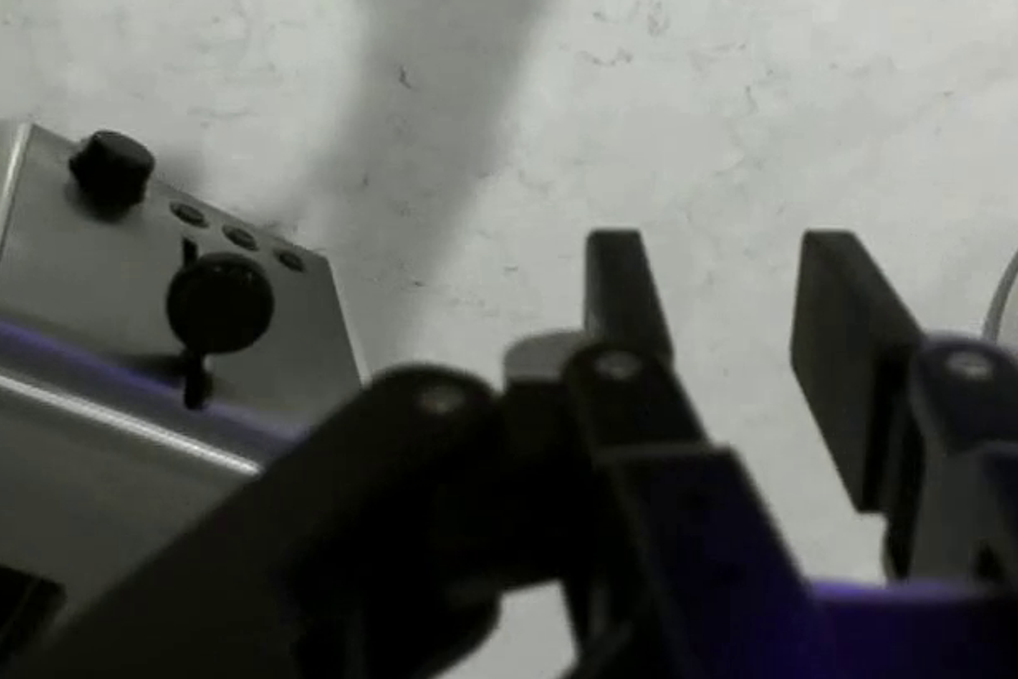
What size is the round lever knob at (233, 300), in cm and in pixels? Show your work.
True size ≈ 3.1 cm
Edge pixels: (168, 312), (273, 294)
Size in the image = √((273 − 168)² + (312 − 294)²) = 107 px
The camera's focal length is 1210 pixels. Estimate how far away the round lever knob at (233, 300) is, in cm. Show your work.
Distance from the camera = focal length × true size ÷ size in the image = 1210 × 3.1 ÷ 107 = 35.1 cm
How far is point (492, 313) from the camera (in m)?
0.570
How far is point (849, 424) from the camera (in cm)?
14.5
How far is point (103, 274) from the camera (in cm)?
38.4
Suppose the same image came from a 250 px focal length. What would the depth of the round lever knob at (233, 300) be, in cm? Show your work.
Distance from the camera = focal length × true size ÷ size in the image = 250 × 3.1 ÷ 107 = 7.2 cm
